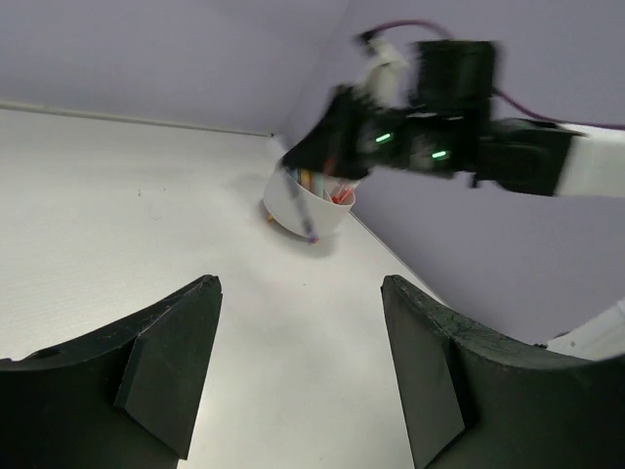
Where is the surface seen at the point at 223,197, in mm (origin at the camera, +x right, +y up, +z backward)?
(-154, 71, -638)

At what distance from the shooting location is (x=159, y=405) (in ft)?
0.30

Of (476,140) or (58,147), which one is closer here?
(476,140)

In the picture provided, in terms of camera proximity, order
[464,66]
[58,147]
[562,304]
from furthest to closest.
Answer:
[562,304] → [58,147] → [464,66]

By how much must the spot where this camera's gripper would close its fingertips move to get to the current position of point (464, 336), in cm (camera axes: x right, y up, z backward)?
(3.8, -0.5, 6.7)

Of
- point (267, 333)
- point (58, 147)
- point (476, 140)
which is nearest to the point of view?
point (476, 140)

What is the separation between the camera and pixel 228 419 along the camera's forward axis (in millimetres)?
354

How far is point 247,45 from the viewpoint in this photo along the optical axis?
767mm

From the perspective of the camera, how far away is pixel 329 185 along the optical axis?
25.32 inches

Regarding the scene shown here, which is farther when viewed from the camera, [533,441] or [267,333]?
[267,333]

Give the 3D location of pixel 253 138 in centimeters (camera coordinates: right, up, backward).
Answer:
(-14.6, 24.0, -90.0)

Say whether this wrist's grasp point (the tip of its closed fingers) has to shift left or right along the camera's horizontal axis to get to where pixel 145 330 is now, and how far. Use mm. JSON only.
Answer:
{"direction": "left", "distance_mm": 34}

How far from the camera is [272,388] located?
0.41 m

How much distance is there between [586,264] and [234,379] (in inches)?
25.09

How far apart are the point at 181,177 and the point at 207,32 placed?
288mm

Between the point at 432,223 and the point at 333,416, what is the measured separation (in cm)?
52.1

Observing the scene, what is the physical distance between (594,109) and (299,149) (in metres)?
0.53

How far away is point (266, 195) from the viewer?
64.8cm

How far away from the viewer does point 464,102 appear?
1.058 ft

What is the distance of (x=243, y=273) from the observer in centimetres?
52.3

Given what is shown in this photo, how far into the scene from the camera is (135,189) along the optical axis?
1.758 ft

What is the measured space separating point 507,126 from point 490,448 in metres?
0.34

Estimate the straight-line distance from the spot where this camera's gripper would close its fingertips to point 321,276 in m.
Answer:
0.47

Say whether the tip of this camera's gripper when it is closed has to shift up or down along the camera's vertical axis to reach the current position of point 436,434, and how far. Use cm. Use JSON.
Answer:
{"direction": "down", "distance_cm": 2.7}

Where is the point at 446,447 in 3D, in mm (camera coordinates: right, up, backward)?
(27, -43, -79)

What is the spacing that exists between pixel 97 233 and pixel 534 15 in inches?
30.59

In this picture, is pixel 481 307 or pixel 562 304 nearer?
pixel 562 304
